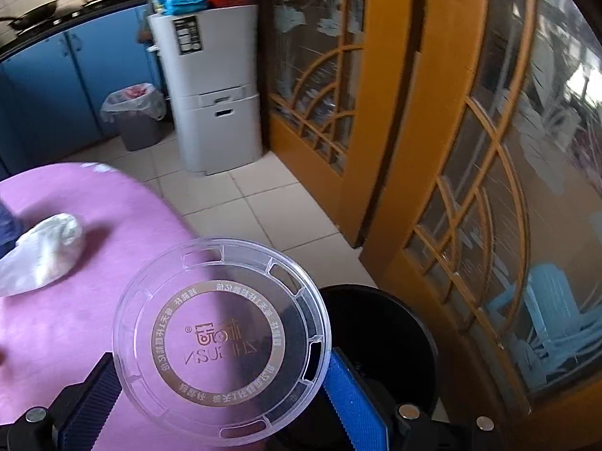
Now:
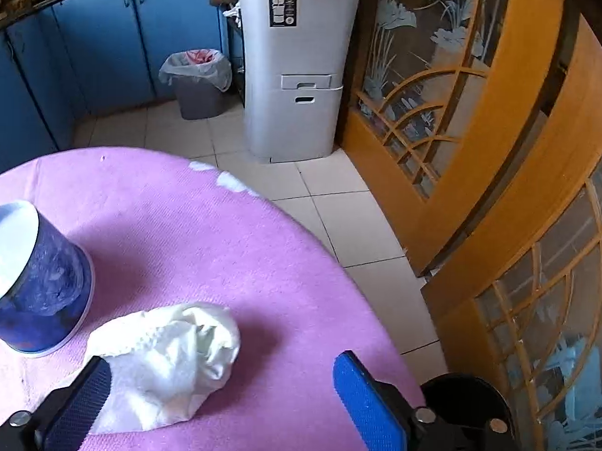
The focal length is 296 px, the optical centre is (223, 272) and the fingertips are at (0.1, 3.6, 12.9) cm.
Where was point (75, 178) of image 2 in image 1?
[21, 187]
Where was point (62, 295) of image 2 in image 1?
[8, 234]
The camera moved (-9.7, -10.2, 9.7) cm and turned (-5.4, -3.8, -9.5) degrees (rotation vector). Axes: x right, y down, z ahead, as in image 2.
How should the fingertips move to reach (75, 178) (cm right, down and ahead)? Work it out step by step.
In image 1: (21, 187)
Lens distortion: too large to triangulate
Depth ≈ 21.2 cm
Right of the camera ≈ -12.1 cm
Down from the camera ≈ -7.7 cm
From the fingertips = (right, down, depth) - fingertips = (-12.1, -7.7, 21.2) - (0.1, 3.6, 12.9) = (-12.2, -11.3, 8.3) cm
Between the fingers? no
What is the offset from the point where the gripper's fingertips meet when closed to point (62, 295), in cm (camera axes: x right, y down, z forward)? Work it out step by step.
In image 1: (8, 234)
Lens distortion: too large to triangulate
Depth ≈ 13.8 cm
Right of the camera ≈ -8.4 cm
Down from the camera ≈ 1.2 cm
From the fingertips = (right, down, depth) - fingertips = (-8.4, 1.2, 13.8) - (0.1, 3.6, 12.9) = (-8.5, -2.4, 0.9) cm
Between the fingers? no
